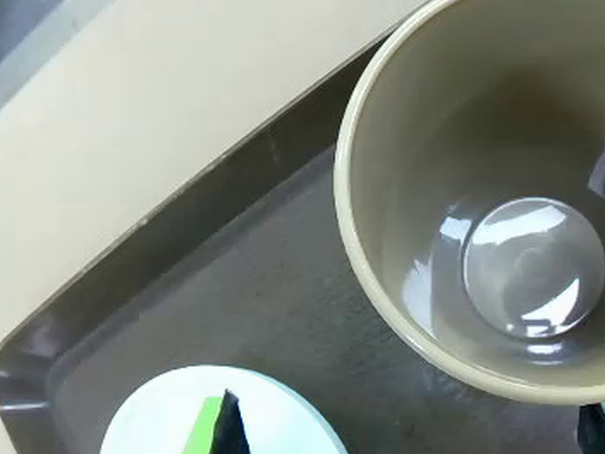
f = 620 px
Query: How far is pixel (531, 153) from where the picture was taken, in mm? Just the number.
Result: 188
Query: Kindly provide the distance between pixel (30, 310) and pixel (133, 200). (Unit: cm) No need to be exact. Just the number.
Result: 9
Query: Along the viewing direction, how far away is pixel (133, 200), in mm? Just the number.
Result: 334
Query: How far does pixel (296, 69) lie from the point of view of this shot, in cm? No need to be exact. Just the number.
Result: 32
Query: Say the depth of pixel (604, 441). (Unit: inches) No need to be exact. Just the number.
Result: 4
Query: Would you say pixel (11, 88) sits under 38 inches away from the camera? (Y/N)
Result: N
